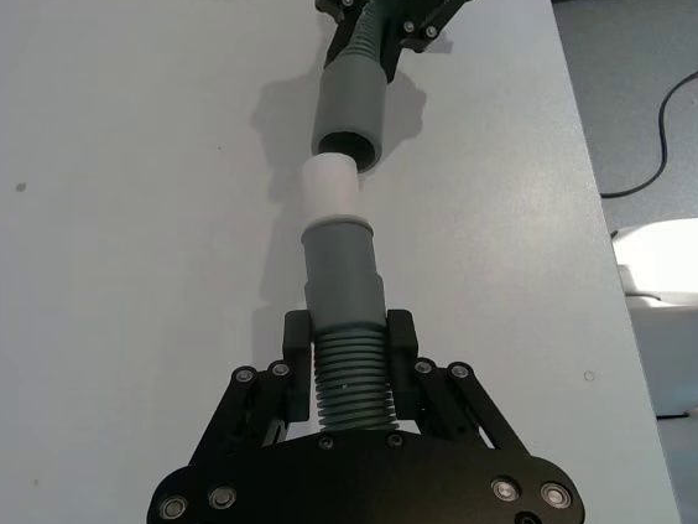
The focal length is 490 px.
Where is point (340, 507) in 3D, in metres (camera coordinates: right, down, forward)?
(-0.002, 0.051, 0.100)

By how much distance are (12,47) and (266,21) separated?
0.17m

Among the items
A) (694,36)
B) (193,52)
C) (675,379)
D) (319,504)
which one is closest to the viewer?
(319,504)

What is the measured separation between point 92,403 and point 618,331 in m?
0.27

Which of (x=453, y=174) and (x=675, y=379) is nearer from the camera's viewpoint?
(x=453, y=174)

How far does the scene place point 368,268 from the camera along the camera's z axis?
17.6 cm

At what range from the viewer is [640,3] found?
4.279 ft

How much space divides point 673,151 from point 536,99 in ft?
3.62

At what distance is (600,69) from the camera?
1244mm

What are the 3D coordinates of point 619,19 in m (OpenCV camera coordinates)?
(0.703, -0.631, 1.291)

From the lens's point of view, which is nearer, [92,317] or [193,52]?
[92,317]

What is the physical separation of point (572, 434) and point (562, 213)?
11.7cm

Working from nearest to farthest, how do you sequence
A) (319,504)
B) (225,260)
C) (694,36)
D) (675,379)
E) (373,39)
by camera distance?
(319,504), (373,39), (225,260), (675,379), (694,36)

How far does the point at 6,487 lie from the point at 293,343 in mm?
166

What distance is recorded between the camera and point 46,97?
30.8 cm

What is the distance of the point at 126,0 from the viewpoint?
0.34 meters

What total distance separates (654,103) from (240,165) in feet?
4.15

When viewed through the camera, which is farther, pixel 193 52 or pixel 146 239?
pixel 193 52

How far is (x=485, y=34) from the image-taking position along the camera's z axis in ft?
1.01

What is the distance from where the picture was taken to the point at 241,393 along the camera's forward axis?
144mm

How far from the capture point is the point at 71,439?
22.3 cm

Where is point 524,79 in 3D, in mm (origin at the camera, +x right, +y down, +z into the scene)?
(105, -109, 297)

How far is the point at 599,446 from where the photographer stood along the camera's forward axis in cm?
23.4
